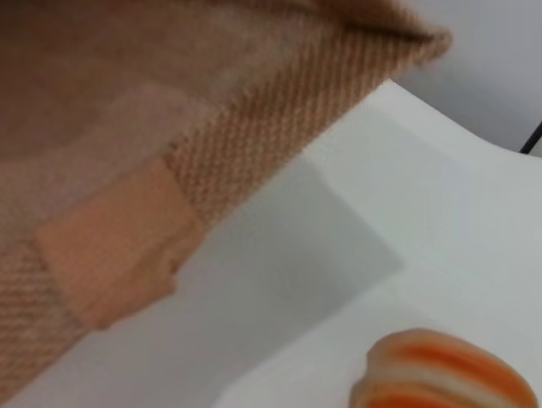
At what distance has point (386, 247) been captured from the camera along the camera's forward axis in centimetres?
27.9

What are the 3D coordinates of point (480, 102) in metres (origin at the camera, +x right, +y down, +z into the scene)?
(0.100, -0.048, 0.349)

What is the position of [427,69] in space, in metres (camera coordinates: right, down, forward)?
(0.076, -0.065, 0.356)

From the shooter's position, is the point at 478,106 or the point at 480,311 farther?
the point at 478,106

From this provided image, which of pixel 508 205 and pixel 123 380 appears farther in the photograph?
pixel 508 205

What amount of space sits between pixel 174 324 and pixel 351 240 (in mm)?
78

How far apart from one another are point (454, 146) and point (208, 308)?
0.476 ft

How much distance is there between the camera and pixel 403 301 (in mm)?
265

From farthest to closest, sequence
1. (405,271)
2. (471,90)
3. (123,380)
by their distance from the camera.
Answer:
(471,90), (405,271), (123,380)

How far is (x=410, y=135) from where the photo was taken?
1.063 ft

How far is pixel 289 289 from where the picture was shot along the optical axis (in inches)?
10.12

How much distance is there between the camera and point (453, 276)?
0.28 metres

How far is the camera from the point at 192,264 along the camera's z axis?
254 millimetres

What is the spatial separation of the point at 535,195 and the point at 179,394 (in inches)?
7.14

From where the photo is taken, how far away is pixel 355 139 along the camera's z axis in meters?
0.31

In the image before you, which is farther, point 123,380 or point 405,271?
point 405,271

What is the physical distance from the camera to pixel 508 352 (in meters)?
0.26

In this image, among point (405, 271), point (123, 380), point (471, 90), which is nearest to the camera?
point (123, 380)

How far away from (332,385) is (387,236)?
7.1 centimetres

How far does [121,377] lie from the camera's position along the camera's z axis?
22.3cm

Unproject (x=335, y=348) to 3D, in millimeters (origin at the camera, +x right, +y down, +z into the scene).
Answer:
(22, 49, 246)

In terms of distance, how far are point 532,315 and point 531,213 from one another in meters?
0.05

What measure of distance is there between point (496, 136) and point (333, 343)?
0.16 meters
